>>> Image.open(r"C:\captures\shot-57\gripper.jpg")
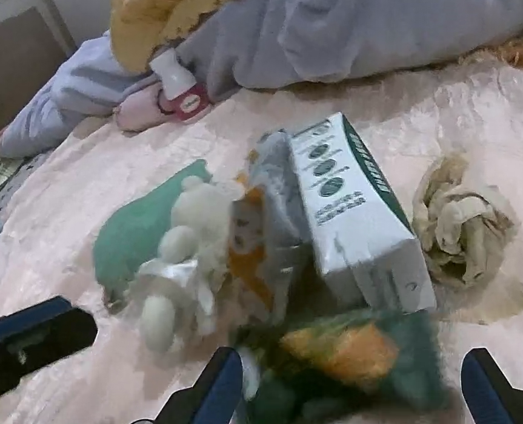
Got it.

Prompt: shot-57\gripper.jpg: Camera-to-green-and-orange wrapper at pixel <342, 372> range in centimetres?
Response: 11.3 cm

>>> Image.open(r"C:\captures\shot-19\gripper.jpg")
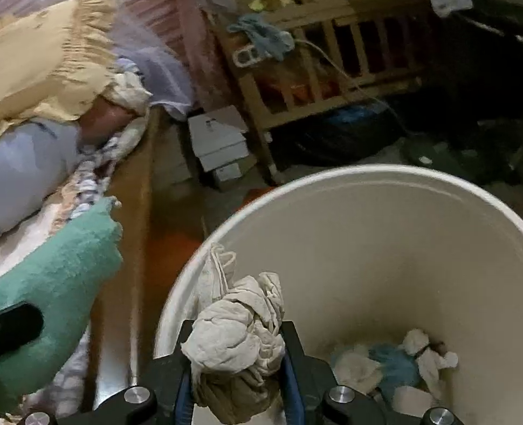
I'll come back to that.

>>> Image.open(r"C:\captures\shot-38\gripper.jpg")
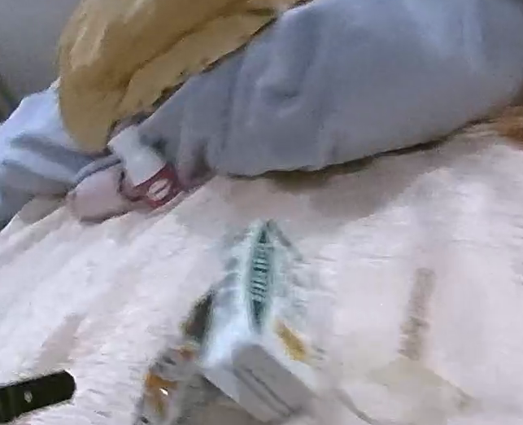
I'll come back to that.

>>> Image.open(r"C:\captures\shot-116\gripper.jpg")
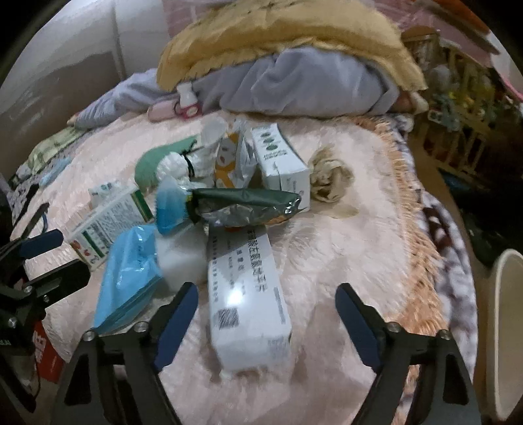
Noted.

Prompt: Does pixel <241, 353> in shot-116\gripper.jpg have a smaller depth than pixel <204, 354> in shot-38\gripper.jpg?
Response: yes

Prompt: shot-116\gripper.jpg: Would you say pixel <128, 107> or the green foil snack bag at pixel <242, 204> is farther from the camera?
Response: pixel <128, 107>

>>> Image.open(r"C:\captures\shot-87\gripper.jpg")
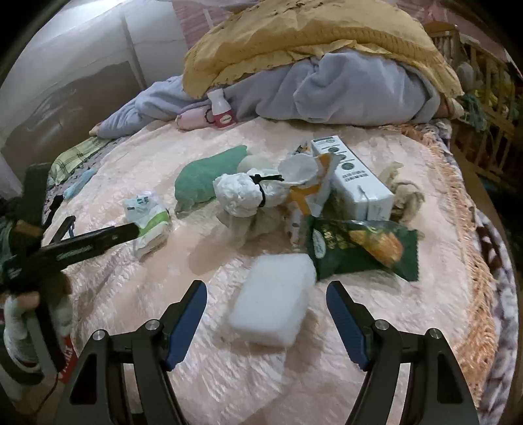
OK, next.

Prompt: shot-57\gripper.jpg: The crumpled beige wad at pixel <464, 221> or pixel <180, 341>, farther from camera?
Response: pixel <180, 341>

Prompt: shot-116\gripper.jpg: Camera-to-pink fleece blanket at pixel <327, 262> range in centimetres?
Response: 14.3 cm

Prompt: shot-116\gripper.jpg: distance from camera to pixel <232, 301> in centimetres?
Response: 11.2 cm

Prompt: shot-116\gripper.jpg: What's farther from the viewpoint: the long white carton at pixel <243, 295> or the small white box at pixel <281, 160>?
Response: the small white box

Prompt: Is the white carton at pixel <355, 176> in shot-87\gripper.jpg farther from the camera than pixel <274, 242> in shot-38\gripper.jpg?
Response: no

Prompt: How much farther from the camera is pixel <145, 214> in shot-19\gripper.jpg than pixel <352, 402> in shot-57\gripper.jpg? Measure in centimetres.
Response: 22.2 cm

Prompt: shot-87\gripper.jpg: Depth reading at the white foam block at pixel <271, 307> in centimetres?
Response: 11.1 cm

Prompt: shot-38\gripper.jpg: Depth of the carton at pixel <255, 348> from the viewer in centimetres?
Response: 21.1 cm

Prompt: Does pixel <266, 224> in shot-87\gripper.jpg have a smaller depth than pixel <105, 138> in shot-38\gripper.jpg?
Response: yes

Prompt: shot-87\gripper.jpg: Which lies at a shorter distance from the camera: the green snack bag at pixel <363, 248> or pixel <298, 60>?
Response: the green snack bag at pixel <363, 248>

